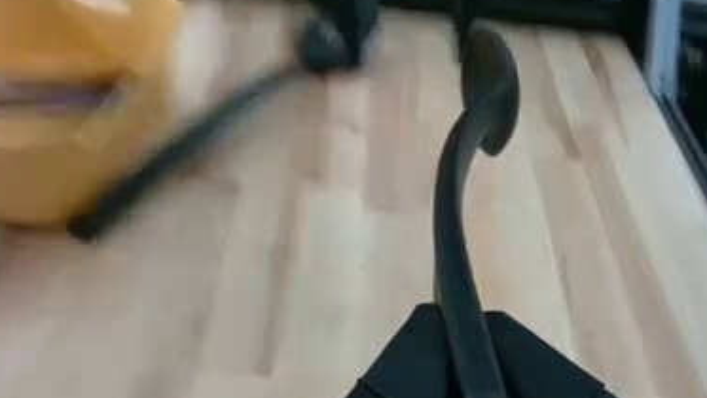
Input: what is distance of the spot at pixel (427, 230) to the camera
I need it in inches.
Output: 17.4 inches
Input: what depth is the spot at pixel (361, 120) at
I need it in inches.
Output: 20.8 inches
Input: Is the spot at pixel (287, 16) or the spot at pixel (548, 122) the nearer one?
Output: the spot at pixel (548, 122)
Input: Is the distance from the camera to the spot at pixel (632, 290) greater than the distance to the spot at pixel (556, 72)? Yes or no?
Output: no
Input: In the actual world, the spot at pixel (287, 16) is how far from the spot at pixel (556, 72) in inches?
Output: 11.1 inches
